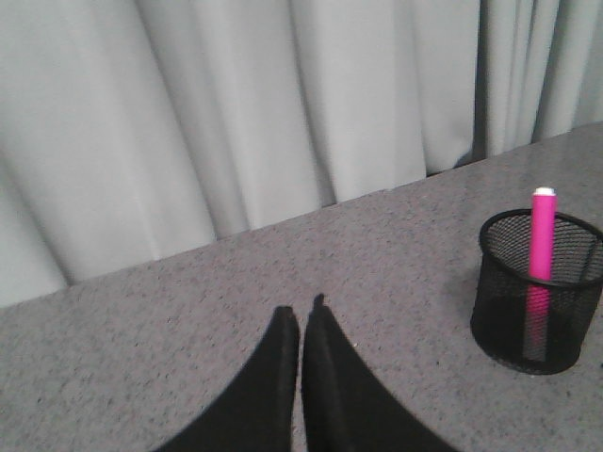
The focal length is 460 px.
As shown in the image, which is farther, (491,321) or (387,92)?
(387,92)

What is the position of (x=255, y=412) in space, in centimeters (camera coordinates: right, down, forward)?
(-0.7, 3.0, 6.9)

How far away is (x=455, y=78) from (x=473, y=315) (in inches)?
12.63

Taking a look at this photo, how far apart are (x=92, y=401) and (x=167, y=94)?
0.263m

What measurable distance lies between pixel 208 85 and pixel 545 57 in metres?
0.455

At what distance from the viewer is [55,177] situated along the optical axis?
1.472ft

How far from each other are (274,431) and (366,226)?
467 mm

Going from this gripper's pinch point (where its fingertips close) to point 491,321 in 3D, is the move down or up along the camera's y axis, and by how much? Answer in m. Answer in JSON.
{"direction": "down", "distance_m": 0.055}

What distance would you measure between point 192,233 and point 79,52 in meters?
0.207

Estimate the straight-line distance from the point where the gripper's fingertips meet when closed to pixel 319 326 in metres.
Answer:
0.020

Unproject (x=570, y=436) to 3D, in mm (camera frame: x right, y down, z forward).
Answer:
(178, 152, 310)

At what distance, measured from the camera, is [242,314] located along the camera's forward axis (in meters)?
0.428

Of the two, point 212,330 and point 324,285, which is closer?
point 212,330

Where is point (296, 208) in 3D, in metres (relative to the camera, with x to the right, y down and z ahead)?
(-0.007, 0.001, 0.558)

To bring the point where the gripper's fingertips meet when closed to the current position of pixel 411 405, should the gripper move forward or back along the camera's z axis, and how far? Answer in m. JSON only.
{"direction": "forward", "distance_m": 0.223}

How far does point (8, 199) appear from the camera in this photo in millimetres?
427

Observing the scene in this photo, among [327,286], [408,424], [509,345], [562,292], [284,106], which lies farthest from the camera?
[284,106]

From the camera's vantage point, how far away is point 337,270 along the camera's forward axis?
466 mm

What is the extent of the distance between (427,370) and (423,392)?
20mm

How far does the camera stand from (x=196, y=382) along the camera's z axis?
37.0 centimetres

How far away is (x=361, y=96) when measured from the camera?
50.7 cm

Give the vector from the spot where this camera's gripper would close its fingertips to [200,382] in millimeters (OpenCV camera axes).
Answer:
(-80, 106, 253)

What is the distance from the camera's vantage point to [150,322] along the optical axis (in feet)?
1.403

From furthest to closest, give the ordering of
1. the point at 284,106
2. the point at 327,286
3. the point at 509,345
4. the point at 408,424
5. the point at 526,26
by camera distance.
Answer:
the point at 526,26 → the point at 284,106 → the point at 327,286 → the point at 509,345 → the point at 408,424

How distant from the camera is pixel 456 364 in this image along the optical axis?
14.34 inches

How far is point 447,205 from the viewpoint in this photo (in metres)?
0.545

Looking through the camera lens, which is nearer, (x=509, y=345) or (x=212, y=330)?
(x=509, y=345)
